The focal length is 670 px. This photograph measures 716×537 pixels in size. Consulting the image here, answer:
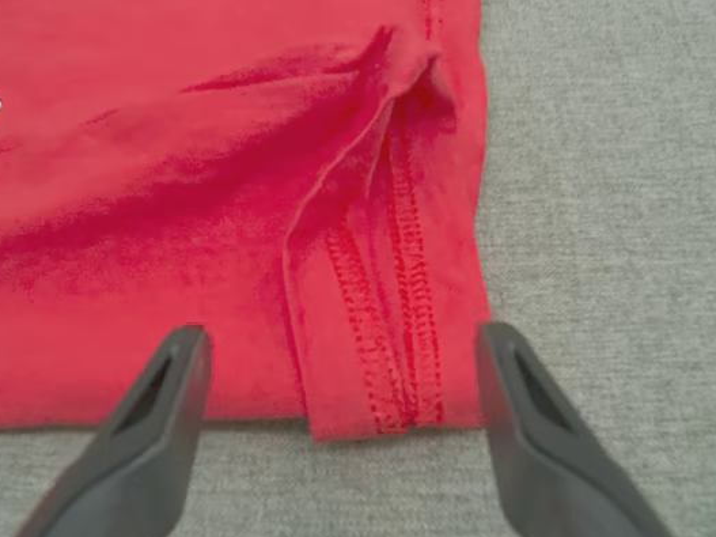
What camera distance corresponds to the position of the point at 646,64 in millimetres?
194

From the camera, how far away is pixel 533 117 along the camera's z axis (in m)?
0.183

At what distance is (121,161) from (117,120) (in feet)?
0.037

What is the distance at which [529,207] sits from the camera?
0.543ft

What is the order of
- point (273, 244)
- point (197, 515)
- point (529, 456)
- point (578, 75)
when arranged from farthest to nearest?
point (578, 75) > point (273, 244) > point (197, 515) > point (529, 456)

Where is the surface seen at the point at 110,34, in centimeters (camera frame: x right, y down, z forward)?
(-7.7, -7.3, 20.8)

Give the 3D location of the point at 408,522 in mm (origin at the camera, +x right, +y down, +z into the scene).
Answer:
(10, 47, 125)

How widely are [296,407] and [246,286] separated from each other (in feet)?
0.096

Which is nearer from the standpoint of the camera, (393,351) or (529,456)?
(529,456)

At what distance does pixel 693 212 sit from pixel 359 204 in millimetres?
80

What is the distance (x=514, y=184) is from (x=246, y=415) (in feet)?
0.285

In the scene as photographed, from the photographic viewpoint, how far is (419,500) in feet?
0.416

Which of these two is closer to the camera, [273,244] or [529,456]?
[529,456]

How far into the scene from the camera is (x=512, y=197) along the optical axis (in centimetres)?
16.7

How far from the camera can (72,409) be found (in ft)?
0.443

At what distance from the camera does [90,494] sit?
0.072m

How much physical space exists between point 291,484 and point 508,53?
0.138 metres

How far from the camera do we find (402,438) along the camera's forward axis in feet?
0.439

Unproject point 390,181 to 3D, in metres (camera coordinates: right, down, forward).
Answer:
(0.007, -0.020, 0.153)

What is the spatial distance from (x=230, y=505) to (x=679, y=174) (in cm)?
13.1

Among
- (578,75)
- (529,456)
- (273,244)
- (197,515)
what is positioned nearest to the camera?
(529,456)

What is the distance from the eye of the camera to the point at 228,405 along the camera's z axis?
0.441ft
